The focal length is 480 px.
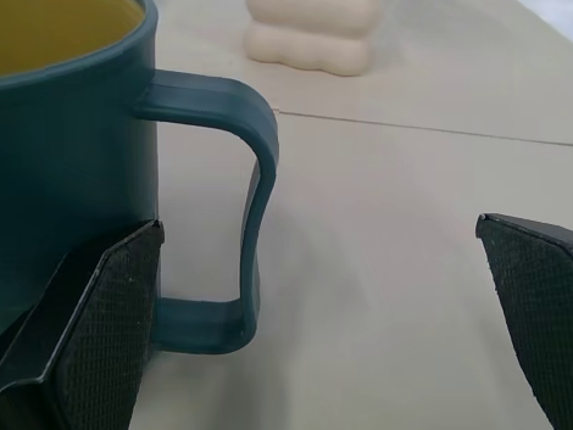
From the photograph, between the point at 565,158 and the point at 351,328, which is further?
the point at 565,158

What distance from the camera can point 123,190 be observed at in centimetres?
8.7

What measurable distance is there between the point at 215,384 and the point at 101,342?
0.234ft

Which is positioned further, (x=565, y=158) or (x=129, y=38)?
(x=565, y=158)

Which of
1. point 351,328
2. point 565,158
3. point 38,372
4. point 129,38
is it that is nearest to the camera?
point 38,372

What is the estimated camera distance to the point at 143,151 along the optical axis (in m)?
0.09

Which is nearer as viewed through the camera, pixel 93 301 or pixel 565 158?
pixel 93 301

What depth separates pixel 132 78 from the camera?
0.08 m

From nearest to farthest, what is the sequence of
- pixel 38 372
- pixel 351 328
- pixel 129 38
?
pixel 38 372 → pixel 129 38 → pixel 351 328

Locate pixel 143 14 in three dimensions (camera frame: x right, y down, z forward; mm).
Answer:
(-28, -40, 93)

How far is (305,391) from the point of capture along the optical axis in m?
0.13

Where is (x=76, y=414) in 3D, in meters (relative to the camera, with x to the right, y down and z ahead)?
(-0.027, 0.025, 0.060)

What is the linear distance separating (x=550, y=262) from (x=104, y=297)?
2.73 inches

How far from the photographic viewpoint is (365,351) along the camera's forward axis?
14.5cm

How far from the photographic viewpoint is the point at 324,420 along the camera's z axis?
128 millimetres

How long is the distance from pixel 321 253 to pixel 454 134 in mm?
149

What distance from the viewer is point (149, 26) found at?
3.26 inches

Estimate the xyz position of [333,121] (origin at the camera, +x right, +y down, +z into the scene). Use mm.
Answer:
(27, -53, 274)

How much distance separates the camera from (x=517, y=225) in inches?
3.53

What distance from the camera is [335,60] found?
1.041ft
